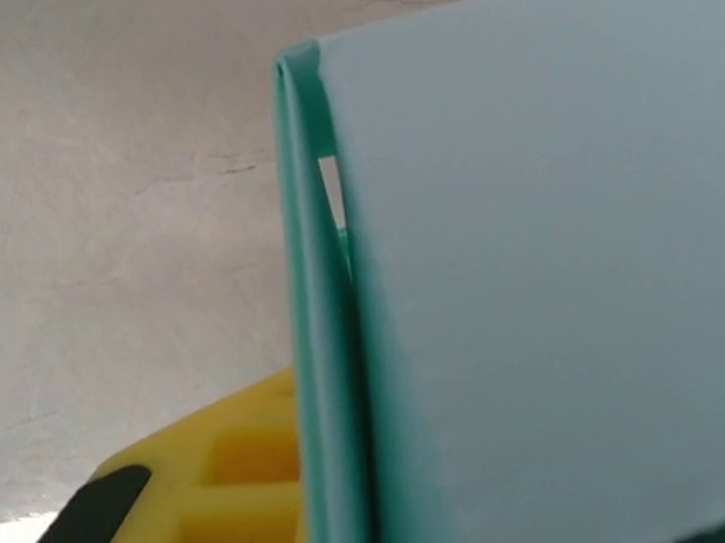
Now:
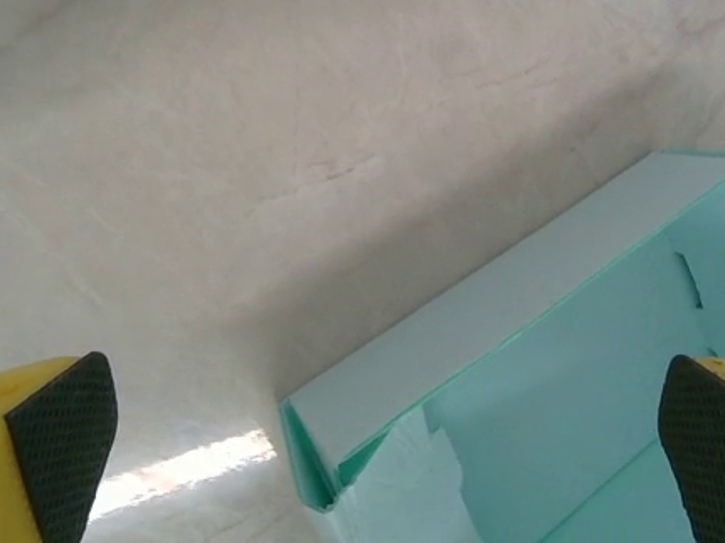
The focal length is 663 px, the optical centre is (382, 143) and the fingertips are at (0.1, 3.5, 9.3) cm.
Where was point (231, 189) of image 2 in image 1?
[127, 165]
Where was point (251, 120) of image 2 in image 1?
[157, 103]
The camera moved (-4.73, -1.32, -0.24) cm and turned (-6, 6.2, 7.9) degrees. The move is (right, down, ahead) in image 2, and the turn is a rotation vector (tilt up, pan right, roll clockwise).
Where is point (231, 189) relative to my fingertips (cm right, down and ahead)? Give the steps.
Same point in image 1: (127, 165)
Lens distortion: small
Without the rotation = (127, 165) rotated by (6, -6.2, -7.9) degrees = (42, 137)
Parallax in x = 42 - 231 = -189 px
Pixels from centre = 42 - 382 = -340 px
Depth = (focal length · move right - pixels from centre · move ahead) / parallax = (663 · (-4.73) - (-340) · (-0.24)) / (-189) = (-3135.99 - 81.6) / (-189) = -3217.59 / (-189) = 17.0 cm
Right of the camera = (x - centre x) · depth / focal length = (231 - 382) · 17.0 / 663 = -3.9 cm
Down from the camera = (y - centre y) · depth / focal length = (189 - 143) · 17.0 / 663 = 1.2 cm
From the fingertips = (right, down, depth) - fingertips = (-3.9, 1.2, 17.0) - (0.1, 3.5, 9.3) = (-4.0, -2.3, 7.7) cm
Is that point where the fingertips would close? no
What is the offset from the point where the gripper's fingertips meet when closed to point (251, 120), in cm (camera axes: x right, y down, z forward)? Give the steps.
Same point in image 1: (157, 103)
Lens distortion: small
Without the rotation = (157, 103) rotated by (6, -6.2, -7.9) degrees = (63, 68)
Parallax in x = 63 - 251 = -188 px
Pixels from centre = 63 - 382 = -319 px
Depth = (focal length · move right - pixels from centre · move ahead) / parallax = (663 · (-4.73) - (-319) · (-0.24)) / (-188) = (-3135.99 - 76.56) / (-188) = -3212.55 / (-188) = 17.1 cm
Right of the camera = (x - centre x) · depth / focal length = (251 - 382) · 17.1 / 663 = -3.4 cm
Down from the camera = (y - centre y) · depth / focal length = (120 - 143) · 17.1 / 663 = -0.6 cm
From the fingertips = (right, down, depth) - fingertips = (-3.4, -0.6, 17.1) - (0.1, 3.5, 9.3) = (-3.5, -4.1, 7.8) cm
Is that point where the fingertips would close? no
